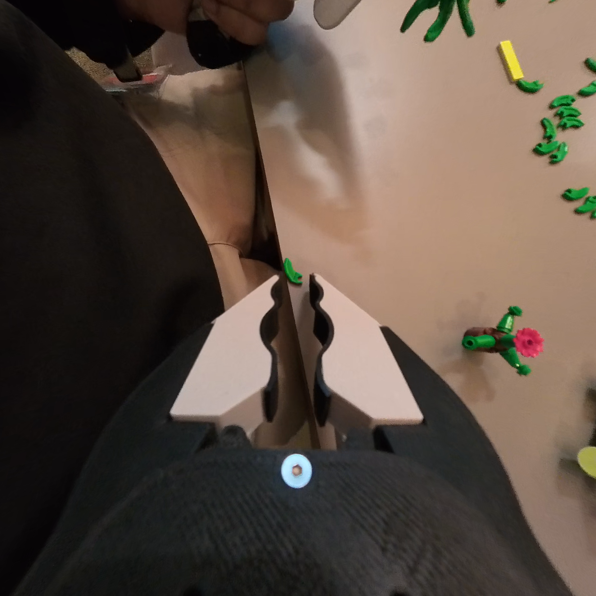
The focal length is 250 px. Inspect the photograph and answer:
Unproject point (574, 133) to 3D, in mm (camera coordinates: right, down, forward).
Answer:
(206, -122, 186)

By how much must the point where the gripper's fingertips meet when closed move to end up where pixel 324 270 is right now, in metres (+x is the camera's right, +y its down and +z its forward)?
(0.018, -0.004, 0.013)

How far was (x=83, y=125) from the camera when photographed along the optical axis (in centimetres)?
13.1

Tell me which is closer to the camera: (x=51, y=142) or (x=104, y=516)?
(x=104, y=516)

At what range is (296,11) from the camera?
0.187m

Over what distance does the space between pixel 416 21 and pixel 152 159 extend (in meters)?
0.222

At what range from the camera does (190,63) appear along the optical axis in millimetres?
248

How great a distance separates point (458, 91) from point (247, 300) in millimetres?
223

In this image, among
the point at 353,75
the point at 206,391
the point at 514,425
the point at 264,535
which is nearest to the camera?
the point at 264,535

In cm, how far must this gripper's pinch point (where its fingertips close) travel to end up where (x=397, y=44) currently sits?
19.3

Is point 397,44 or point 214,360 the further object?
point 397,44

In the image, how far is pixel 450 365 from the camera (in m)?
0.162

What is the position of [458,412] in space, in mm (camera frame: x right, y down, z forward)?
(42, 30, 65)

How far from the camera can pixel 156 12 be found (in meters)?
0.157

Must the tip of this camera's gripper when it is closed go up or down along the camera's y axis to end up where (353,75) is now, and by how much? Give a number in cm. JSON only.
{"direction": "up", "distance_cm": 14.8}

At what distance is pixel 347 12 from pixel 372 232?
11.4cm

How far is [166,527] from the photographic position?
0.043 m

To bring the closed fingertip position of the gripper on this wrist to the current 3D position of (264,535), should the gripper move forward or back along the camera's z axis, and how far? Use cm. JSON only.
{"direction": "back", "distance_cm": 11.1}

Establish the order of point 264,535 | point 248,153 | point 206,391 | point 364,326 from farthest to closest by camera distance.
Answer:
point 248,153, point 364,326, point 206,391, point 264,535

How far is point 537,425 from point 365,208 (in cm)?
17.8

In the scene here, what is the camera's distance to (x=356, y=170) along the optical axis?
175 millimetres

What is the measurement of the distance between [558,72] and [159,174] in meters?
0.304

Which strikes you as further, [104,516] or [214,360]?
[214,360]

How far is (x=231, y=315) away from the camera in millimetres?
99

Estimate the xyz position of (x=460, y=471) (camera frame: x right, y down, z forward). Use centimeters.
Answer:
(3.5, 3.7, 5.4)

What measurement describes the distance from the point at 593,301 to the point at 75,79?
34.7cm

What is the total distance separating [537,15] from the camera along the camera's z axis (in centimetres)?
19.6
